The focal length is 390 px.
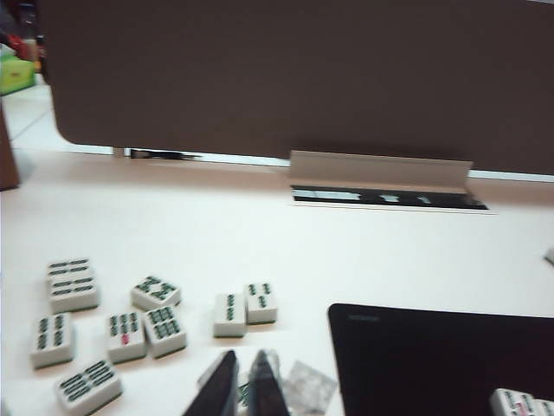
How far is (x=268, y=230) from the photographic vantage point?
0.595m

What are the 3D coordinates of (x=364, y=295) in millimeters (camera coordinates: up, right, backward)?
(-109, 101, -495)

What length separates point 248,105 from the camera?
2.333 ft

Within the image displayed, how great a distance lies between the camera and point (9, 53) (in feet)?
3.318

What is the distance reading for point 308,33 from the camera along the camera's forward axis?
0.652 m

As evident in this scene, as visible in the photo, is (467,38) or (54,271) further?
(467,38)

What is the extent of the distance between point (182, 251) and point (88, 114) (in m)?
0.352

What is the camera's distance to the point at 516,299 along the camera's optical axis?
52.6cm

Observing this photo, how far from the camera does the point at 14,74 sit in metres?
1.010

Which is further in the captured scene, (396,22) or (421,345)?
(396,22)

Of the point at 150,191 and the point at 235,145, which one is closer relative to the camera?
the point at 150,191

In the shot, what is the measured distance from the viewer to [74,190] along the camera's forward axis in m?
0.630

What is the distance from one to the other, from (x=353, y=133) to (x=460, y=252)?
0.969ft

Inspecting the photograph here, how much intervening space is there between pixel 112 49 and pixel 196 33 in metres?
0.138

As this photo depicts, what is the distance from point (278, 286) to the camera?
49.0cm

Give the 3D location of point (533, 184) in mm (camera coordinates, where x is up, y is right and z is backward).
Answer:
(56, 558, -885)

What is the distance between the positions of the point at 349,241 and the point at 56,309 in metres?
0.387

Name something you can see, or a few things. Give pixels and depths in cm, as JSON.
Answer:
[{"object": "spare tiles", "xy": [122, 333], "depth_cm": 37.4}]
